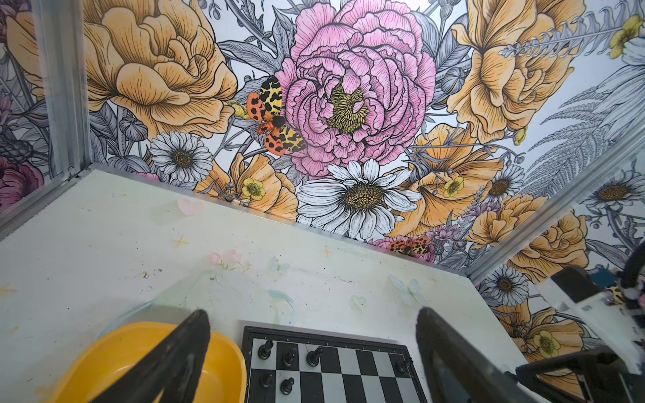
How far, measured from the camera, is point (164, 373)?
69mm

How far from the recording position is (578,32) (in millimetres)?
455

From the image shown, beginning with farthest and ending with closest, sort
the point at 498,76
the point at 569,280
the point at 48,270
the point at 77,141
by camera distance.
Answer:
the point at 498,76, the point at 77,141, the point at 48,270, the point at 569,280

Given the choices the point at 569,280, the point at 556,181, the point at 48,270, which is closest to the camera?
the point at 569,280

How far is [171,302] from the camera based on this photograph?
0.344 meters

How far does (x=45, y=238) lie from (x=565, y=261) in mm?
1169

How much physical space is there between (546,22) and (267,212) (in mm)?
709

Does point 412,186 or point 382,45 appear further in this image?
point 412,186

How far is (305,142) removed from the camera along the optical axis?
0.520m

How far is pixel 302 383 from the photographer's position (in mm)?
320

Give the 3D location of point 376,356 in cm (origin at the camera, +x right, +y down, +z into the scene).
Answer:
(11.0, 27.0, 40.2)

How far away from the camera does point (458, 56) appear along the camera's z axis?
0.457 meters

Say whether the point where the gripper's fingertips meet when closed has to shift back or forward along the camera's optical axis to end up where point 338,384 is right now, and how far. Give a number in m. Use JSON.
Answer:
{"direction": "forward", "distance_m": 0.245}

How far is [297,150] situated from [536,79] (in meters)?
0.549

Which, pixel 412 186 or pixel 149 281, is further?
pixel 412 186

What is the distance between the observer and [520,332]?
0.697 meters

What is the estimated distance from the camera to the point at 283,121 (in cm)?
49.1

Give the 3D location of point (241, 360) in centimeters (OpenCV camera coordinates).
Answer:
(-8.7, 18.5, 26.8)

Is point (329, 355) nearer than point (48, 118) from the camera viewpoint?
Yes

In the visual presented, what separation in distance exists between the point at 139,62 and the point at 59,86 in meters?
0.134

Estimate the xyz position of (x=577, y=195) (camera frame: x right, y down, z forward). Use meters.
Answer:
(0.766, 0.005, 0.658)

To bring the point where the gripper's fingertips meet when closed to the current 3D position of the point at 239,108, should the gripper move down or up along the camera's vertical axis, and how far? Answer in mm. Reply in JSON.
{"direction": "up", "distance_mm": 217}

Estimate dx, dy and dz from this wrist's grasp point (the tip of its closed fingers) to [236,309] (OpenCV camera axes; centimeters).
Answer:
(-13.0, 12.9, 28.4)

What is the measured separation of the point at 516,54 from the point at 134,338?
780mm

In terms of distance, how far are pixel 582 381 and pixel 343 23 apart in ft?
1.788

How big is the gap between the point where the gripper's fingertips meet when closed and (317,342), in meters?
0.331

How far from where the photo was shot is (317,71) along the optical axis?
446mm
